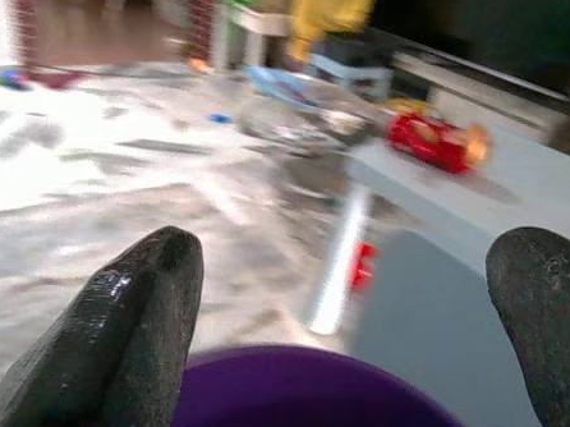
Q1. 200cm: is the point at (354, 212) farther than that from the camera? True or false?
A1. false

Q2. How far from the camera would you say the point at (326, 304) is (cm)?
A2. 113.1cm

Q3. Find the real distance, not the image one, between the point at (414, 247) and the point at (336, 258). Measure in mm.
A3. 634mm

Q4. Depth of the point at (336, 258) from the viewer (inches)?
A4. 42.1in

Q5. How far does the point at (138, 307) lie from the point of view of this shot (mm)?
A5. 69mm

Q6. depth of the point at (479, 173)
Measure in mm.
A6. 986mm

